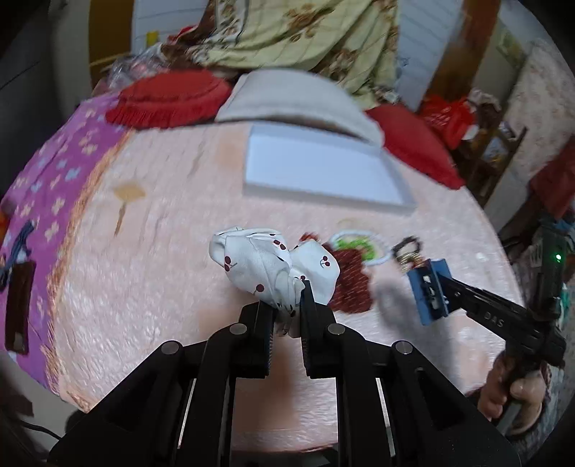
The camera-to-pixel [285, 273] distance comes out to 10.2cm.
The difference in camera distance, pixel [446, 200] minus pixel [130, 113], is 10.4cm.
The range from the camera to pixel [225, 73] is 69.9cm.
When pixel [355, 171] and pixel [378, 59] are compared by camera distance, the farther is pixel [378, 59].
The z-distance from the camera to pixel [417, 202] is 44.9cm.
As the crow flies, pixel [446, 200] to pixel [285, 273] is 61.8cm.
